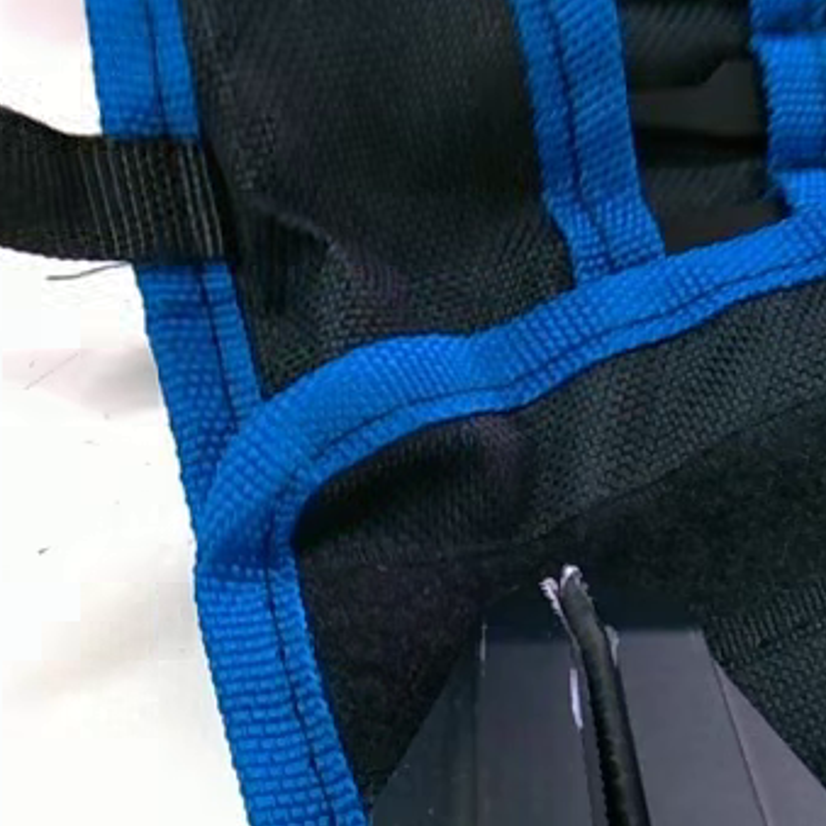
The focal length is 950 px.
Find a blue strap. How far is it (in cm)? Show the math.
Position in the image: (564, 8)
Opposite edges: (534, 121), (627, 103)
Size in the image = √((627 - 534)² + (121 - 103)²) = 95 px
True size ≈ 1.1 cm
Distance = focal length × true size / size in the image = 950 × 1.1 / 95 = 11.0 cm
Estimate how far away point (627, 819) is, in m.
0.064
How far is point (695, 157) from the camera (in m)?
0.119
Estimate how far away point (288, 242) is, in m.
0.107
